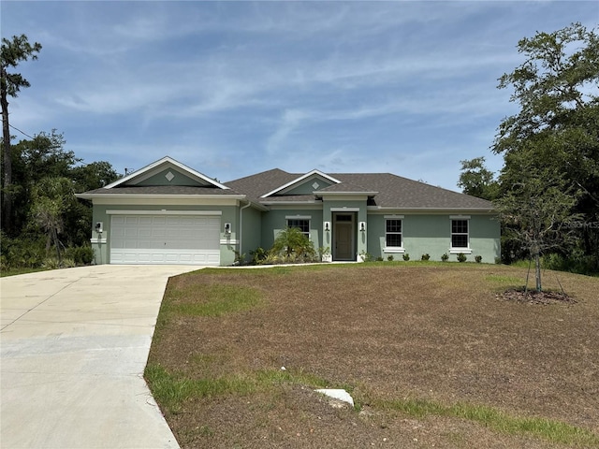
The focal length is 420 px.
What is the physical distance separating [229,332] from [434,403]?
3.74m

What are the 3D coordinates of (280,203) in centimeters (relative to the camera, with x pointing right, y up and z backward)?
(-101, 111, -2192)

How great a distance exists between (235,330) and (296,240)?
12559mm

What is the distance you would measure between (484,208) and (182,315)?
17.3m

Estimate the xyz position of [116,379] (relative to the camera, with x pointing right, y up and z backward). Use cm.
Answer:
(-220, -187, -501)

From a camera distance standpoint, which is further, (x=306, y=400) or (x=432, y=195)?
(x=432, y=195)

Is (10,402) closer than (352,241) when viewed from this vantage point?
Yes

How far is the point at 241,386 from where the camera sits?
475cm

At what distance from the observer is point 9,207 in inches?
1020

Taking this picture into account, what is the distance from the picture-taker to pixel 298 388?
470 centimetres

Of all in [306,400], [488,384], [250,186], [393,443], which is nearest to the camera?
[393,443]

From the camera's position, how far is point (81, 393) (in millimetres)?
4582

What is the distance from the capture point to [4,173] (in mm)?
26516

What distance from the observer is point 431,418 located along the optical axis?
421cm

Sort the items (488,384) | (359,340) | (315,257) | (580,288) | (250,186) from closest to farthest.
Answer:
(488,384), (359,340), (580,288), (315,257), (250,186)

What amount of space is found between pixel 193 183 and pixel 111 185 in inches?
145

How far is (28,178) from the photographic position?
92.3 feet

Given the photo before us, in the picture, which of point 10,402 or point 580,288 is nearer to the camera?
point 10,402

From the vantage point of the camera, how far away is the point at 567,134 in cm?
1781

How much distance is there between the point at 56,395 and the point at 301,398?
268 cm

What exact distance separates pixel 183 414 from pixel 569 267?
21.4m

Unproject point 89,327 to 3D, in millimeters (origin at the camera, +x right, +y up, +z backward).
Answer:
(-3735, -1838, -7395)

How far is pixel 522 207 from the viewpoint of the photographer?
9.66 meters
